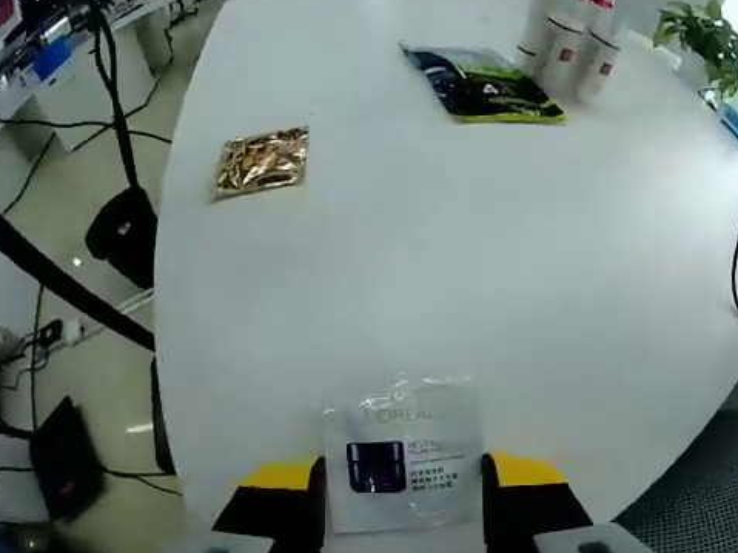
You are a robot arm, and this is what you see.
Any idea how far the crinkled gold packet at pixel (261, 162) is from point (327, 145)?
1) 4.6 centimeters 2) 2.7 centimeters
1) 4.6 centimeters
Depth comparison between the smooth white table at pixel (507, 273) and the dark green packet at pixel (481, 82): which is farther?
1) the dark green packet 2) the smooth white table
1) the dark green packet
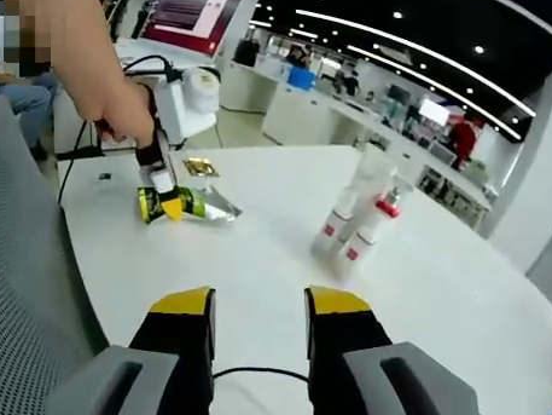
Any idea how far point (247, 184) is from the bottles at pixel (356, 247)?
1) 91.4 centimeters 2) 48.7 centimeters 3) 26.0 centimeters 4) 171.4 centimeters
3) 26.0 centimeters
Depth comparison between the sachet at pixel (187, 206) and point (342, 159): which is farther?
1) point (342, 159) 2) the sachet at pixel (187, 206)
1) point (342, 159)
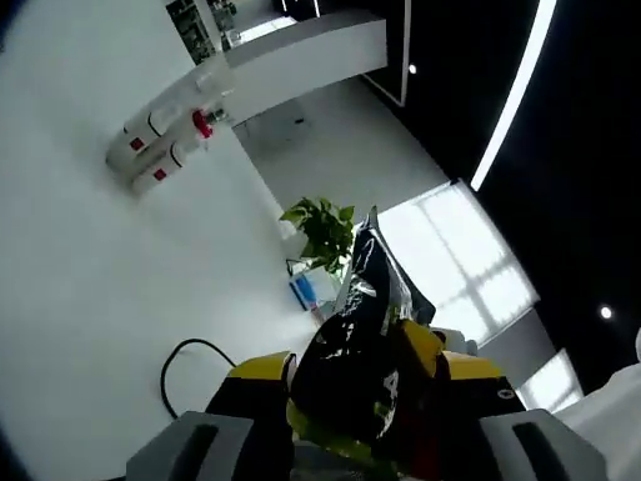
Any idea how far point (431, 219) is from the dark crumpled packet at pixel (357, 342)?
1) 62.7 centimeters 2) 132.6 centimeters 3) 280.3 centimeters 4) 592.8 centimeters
3) 280.3 centimeters
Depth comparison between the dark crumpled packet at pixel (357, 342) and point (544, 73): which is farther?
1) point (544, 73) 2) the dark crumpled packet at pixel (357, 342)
1) point (544, 73)
